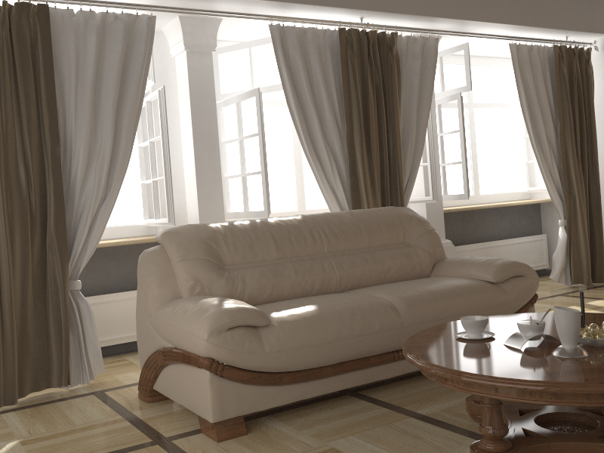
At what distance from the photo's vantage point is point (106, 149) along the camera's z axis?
3909 mm

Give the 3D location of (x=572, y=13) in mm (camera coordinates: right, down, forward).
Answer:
(2408, -1895, 6032)

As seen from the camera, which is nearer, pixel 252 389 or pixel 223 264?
pixel 252 389

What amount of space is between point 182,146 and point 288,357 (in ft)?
7.54

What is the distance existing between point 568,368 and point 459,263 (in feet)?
6.18

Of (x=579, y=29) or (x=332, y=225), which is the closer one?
(x=332, y=225)

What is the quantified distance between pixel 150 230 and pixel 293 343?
2292 millimetres

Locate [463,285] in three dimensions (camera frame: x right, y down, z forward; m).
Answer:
(0.87, 0.31, 3.67)

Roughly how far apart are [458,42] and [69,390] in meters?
4.45

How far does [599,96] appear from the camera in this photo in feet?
21.3

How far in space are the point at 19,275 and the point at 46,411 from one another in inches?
29.1

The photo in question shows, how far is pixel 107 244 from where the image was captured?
4406mm

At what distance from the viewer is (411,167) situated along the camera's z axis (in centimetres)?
527

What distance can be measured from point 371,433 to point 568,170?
164 inches

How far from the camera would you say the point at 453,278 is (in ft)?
12.5

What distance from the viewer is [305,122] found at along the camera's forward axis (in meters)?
4.70

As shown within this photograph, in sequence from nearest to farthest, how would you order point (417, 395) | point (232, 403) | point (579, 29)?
point (232, 403) → point (417, 395) → point (579, 29)

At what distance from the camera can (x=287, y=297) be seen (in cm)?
361

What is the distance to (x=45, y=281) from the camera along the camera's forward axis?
149 inches

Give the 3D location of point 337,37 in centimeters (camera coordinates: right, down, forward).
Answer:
(25, -137, 485)

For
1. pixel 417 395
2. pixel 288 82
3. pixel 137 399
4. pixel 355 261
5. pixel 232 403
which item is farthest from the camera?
pixel 288 82

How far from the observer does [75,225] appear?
3891 mm
